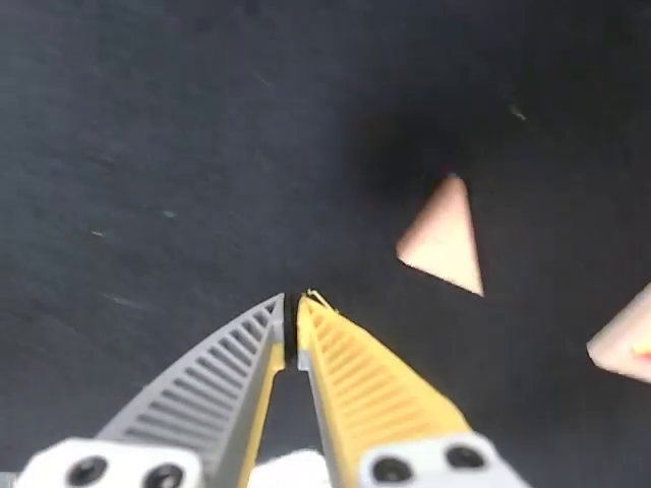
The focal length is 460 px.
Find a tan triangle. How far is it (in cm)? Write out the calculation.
Pixel: (437, 246)
Endpoints: (397, 246), (473, 234)
Apparent size = sqrt((473 - 397)**2 + (246 - 234)**2) = 77 px
Real size ~ 2.6 cm
Distance = focal length * real size / apparent size = 460 * 2.6 / 77 = 15.5 cm
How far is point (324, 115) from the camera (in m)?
0.14
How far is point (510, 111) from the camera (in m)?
0.14
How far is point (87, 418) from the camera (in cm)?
22.3
